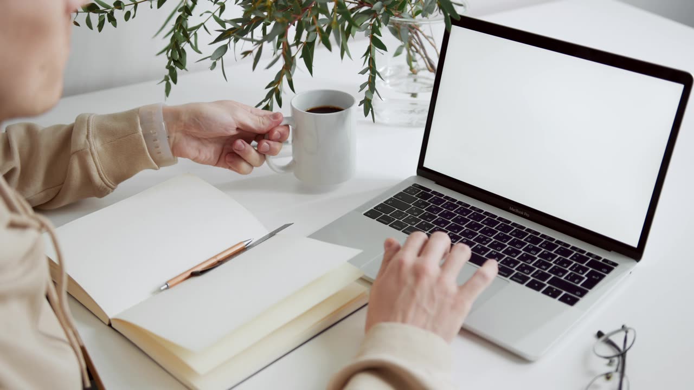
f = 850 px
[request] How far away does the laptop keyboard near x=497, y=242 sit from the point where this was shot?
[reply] From the viewpoint of this photo, the laptop keyboard near x=497, y=242 is 32.0 in away.
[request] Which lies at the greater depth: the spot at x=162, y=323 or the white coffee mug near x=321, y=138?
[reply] Given the spot at x=162, y=323 and the white coffee mug near x=321, y=138, the farther one from the lens is the white coffee mug near x=321, y=138.
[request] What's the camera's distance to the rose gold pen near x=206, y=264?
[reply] The rose gold pen near x=206, y=264 is at a depth of 30.9 in.
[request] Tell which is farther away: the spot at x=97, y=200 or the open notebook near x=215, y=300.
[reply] Of the spot at x=97, y=200 and the open notebook near x=215, y=300, the more distant from the viewpoint is the spot at x=97, y=200.
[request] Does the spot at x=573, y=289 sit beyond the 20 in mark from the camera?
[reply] Yes
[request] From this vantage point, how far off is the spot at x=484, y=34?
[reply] The spot at x=484, y=34 has a depth from the camera of 33.7 in.
